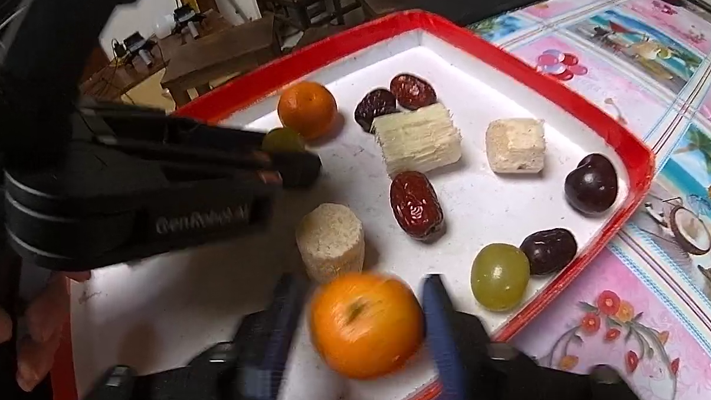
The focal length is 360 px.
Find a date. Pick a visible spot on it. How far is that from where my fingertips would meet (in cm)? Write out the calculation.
Where the fingertips would meet: at (361, 289), depth ~ 12.9 cm
Date: at (412, 197), depth ~ 15.0 cm
Ahead = object depth - fingertip depth = 15.0 - 12.9 = 2.1 cm
Right of the fingertips ~ 2.1 cm
Down from the fingertips ~ -3.3 cm
Total distance = sqrt(ahead**2 + right**2 + down**2) = sqrt(2.1**2 + 2.1**2 + (-3.3)**2) = 4.4 cm
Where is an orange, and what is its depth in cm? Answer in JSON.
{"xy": [366, 320], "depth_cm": 9.6}
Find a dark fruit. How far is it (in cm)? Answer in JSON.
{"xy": [550, 251], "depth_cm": 13.0}
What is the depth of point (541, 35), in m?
0.268
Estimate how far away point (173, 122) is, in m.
0.157
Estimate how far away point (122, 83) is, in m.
1.329
